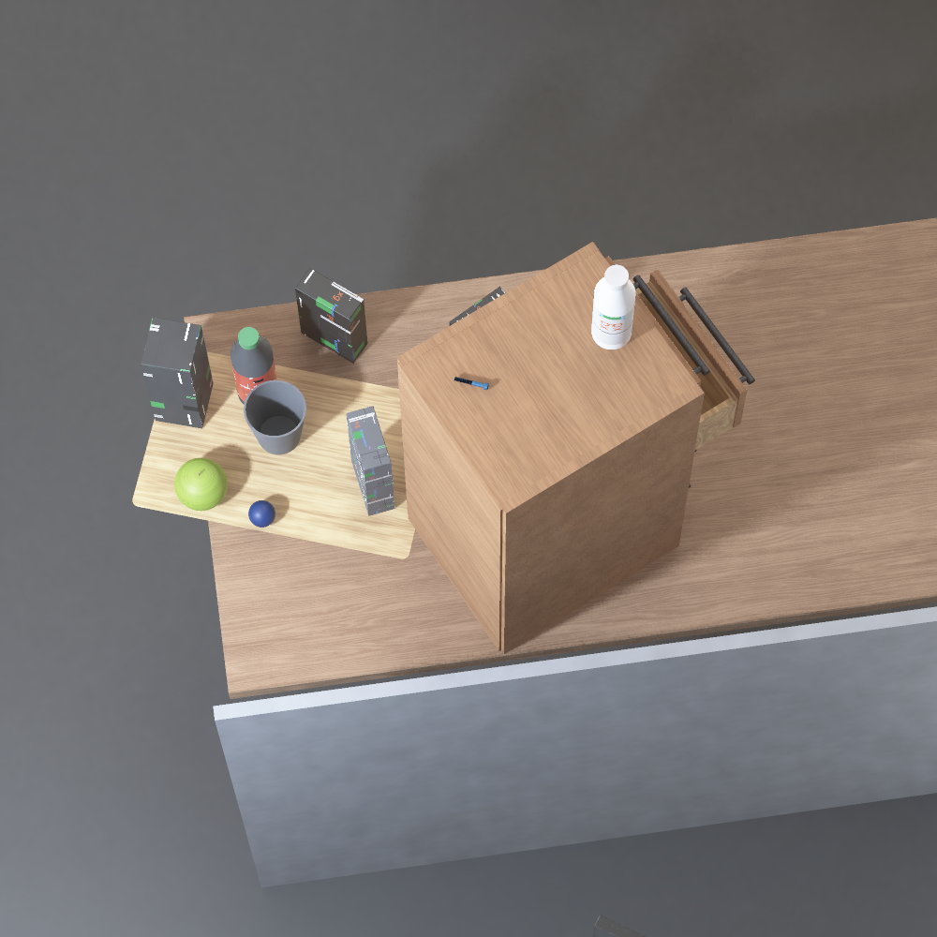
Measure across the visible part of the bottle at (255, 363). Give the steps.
Actual span ≈ 5.9 cm
Edge pixels: (232, 368), (273, 360)
Span in pixels = √((273 - 232)² + (368 - 360)²) = 42 px
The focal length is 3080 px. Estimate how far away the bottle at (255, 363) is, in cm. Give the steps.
Distance from the camera = focal length · actual span / span in pixels = 3080 · 5.9 / 42 = 432.7 cm
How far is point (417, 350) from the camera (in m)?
3.989
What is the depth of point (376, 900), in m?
4.922
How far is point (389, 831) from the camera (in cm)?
472.8
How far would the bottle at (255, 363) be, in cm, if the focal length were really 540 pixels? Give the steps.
Distance from the camera = focal length · actual span / span in pixels = 540 · 5.9 / 42 = 75.9 cm
